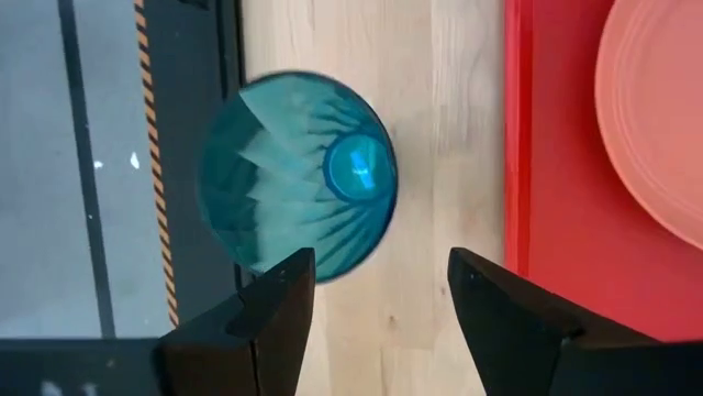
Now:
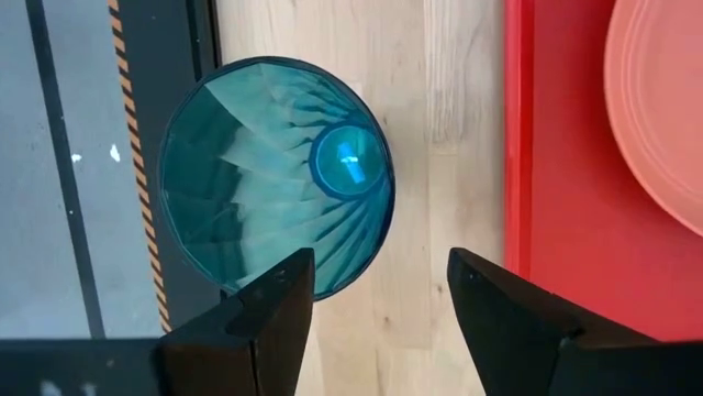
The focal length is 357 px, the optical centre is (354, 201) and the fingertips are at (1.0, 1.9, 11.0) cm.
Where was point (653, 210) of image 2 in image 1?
[644, 216]
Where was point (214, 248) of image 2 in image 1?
[239, 237]
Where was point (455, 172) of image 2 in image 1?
[458, 180]
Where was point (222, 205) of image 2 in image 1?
[245, 201]
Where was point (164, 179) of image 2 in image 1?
[200, 173]
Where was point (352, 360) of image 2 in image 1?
[357, 359]
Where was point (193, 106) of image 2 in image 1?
[228, 114]
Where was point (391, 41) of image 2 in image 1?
[401, 59]
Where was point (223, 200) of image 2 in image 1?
[248, 196]
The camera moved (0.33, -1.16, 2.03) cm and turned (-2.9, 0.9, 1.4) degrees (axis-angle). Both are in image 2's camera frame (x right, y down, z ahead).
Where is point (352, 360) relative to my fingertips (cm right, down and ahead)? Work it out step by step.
In image 1: (357, 359)
Lens distortion: small
Without the rotation = (357, 359) rotated by (2.9, -0.9, -1.4) degrees = (355, 338)
Disparity in y = 338 - 360 = -22 px
Pixels from centre = 338 - 201 = 137 px
Depth = (focal length * move down - pixels from centre * move ahead) / disparity = (357 * (-1.16) - 137 * 2.03) / (-22) = (-414.12 - 278.11) / (-22) = -692.23 / (-22) = 31.5 cm
Right of the camera = (x - centre x) * depth / focal length = (352 - 354) * 31.5 / 357 = -0.2 cm
Down from the camera = (y - centre y) * depth / focal length = (360 - 201) * 31.5 / 357 = 14.0 cm
Offset = (right, down, depth) - fingertips = (-0.2, 14.0, 31.5) - (1.0, 1.9, 11.0) = (-1.2, 12.1, 20.5) cm
Between the fingers? no
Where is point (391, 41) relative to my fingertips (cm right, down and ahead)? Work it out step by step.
In image 1: (401, 59)
Lens distortion: small
Without the rotation = (401, 59) rotated by (2.9, -0.9, -1.4) degrees = (392, 37)
Disparity in y = 37 - 41 = -4 px, too small to triangulate
Depth by eye ≈ 25.6 cm
Right of the camera = (x - centre x) * depth / focal length = (391 - 354) * 25.6 / 357 = 2.7 cm
Down from the camera = (y - centre y) * depth / focal length = (41 - 201) * 25.6 / 357 = -11.5 cm
Offset = (right, down, depth) - fingertips = (2.7, -11.5, 25.6) - (1.0, 1.9, 11.0) = (1.7, -13.4, 14.6) cm
Between the fingers? no
